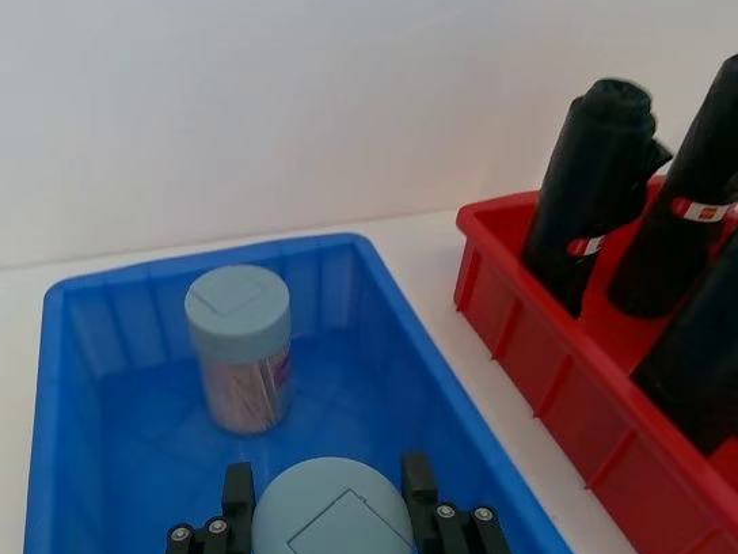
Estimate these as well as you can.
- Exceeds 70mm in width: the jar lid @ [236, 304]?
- nope
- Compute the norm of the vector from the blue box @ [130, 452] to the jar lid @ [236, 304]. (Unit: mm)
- 102mm
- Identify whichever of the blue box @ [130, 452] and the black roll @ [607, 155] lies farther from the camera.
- the blue box
